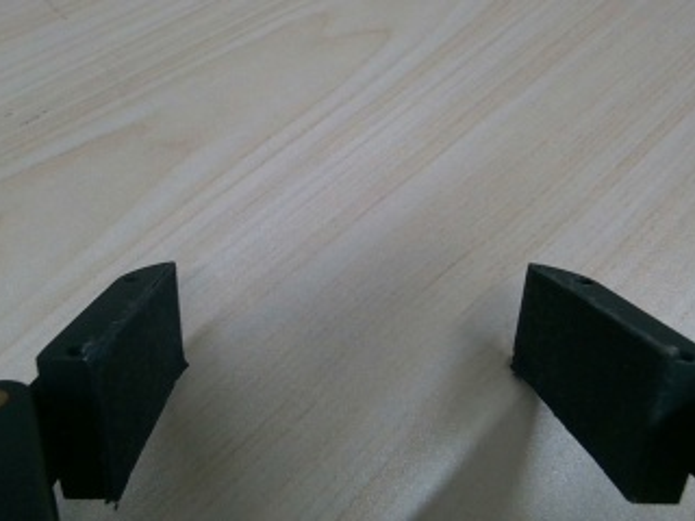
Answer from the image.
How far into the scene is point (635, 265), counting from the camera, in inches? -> about 4.9 in
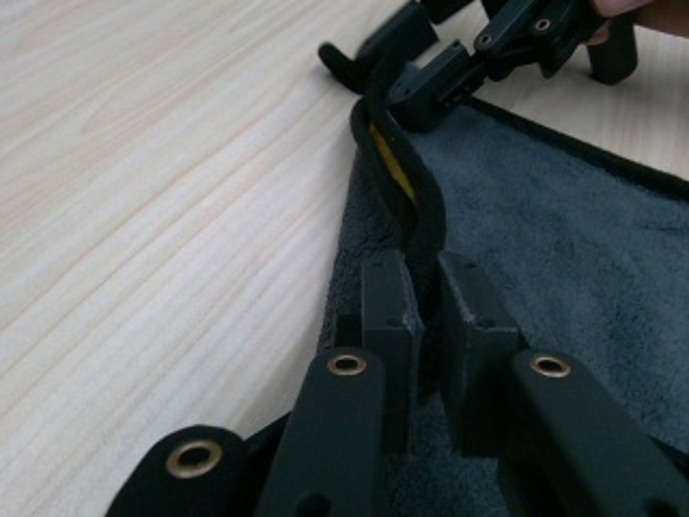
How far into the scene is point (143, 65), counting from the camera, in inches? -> about 9.4 in
